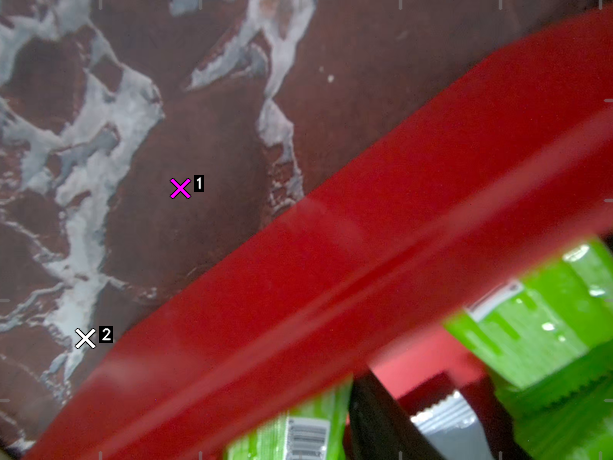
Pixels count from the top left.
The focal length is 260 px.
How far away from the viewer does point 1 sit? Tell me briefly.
Point 1 sits about 7.7 centimetres away.
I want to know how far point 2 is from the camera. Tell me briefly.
Its depth is about 9.0 centimetres.
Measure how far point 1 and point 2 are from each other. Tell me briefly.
Just about 6.9 centimetres.
